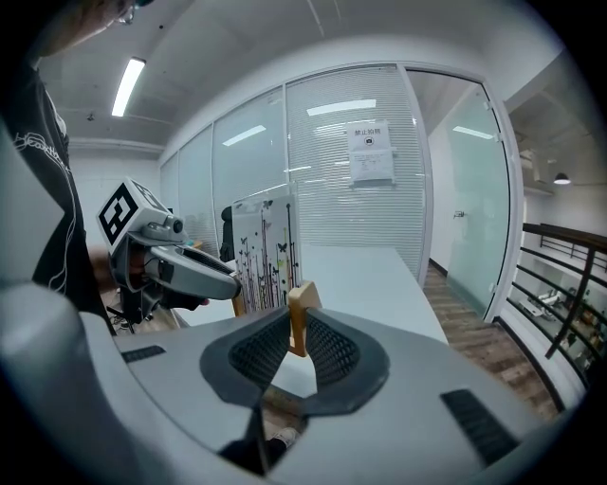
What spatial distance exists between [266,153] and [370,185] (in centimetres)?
98.8

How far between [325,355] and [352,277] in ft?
1.799

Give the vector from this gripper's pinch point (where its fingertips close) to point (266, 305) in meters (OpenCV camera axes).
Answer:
(-0.026, 0.009, 0.018)

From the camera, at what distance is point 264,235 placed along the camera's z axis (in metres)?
0.122

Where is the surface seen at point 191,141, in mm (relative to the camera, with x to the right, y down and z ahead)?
(-1794, -1596, 1707)

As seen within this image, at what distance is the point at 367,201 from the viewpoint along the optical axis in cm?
101.1

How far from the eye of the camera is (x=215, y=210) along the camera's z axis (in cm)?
166.6

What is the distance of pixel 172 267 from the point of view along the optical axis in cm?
10.7

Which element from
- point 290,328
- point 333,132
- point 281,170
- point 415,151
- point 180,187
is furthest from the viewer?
point 180,187

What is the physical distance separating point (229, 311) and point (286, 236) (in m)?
0.423

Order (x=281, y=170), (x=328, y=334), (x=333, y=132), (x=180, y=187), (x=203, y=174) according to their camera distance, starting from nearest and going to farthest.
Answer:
1. (x=328, y=334)
2. (x=333, y=132)
3. (x=281, y=170)
4. (x=203, y=174)
5. (x=180, y=187)

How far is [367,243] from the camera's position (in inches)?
42.00

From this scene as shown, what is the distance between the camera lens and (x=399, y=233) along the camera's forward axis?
959mm

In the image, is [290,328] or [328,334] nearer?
[328,334]

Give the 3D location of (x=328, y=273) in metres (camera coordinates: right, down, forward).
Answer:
(0.124, 0.155, 0.641)

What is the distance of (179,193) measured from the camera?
6.640 feet

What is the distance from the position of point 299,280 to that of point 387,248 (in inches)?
39.43

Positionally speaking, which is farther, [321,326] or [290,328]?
[290,328]

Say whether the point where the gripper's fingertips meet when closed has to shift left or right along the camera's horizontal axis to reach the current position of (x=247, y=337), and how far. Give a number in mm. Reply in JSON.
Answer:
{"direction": "left", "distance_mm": 22}

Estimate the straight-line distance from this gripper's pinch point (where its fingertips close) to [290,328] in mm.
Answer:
21

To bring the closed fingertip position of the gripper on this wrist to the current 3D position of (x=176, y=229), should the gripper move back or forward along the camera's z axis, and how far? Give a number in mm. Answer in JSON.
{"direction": "forward", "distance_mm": 56}

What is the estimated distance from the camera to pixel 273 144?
1.202 m

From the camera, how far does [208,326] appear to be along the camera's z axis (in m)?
0.068

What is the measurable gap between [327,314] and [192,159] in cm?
272.5

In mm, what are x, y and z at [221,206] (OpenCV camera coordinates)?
(-986, -403, 1610)

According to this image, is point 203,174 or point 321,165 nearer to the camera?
point 321,165

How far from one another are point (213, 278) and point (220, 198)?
1.812 metres
